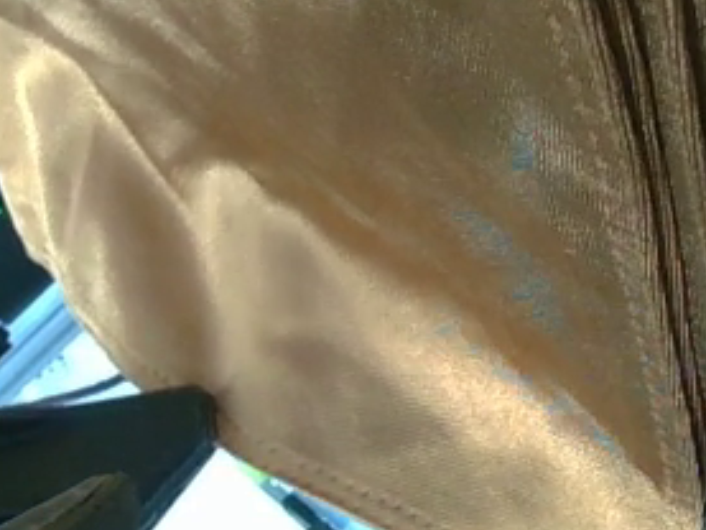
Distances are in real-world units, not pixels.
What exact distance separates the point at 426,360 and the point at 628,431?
0.145 feet

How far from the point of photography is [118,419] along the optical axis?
212 mm

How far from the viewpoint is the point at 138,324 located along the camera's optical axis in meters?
0.232

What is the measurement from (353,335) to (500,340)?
40 mm

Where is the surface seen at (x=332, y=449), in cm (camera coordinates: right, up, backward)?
(-0.4, -3.8, -20.1)

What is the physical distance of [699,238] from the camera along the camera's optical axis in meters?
0.100

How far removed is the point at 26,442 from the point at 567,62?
157 millimetres

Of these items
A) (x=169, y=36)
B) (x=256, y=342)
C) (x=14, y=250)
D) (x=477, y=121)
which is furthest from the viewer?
(x=14, y=250)

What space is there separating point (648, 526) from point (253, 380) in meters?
0.091

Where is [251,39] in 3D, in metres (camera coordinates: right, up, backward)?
(-0.014, 0.032, -0.150)

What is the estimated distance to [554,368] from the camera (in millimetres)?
143

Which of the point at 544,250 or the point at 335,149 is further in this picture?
the point at 335,149

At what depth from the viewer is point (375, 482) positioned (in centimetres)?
19.7

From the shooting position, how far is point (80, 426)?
8.34 inches

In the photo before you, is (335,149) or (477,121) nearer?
(477,121)

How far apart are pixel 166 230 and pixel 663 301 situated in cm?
13.9

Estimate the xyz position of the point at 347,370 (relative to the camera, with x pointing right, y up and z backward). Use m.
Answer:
(-0.001, -0.020, -0.191)

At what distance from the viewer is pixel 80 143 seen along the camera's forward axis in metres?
0.243

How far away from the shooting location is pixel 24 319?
672 mm

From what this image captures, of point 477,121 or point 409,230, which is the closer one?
point 477,121

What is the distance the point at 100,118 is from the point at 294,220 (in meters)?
0.072

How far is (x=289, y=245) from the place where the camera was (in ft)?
0.624

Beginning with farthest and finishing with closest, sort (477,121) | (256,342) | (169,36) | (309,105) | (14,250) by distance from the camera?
1. (14,250)
2. (256,342)
3. (169,36)
4. (309,105)
5. (477,121)
